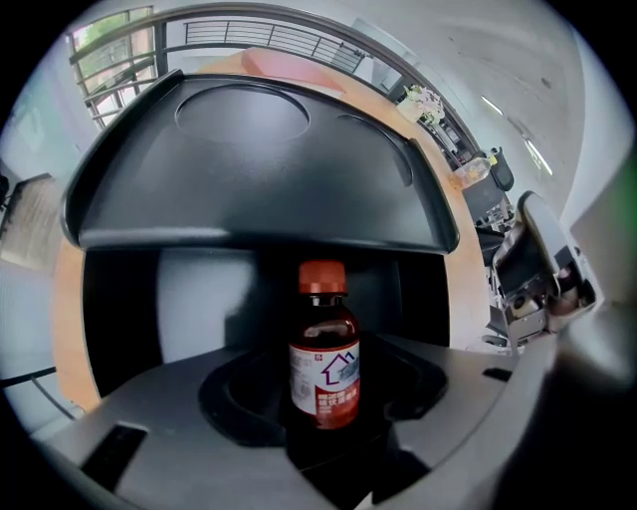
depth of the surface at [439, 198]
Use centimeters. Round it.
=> Roughly 11 centimeters.
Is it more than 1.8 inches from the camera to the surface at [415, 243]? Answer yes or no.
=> Yes.
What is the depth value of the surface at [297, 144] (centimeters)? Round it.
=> Roughly 7 centimeters.
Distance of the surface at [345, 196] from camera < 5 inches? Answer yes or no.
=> Yes.
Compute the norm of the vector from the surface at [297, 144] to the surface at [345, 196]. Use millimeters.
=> Roughly 41 millimeters.
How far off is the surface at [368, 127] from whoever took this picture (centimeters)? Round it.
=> Roughly 11 centimeters.
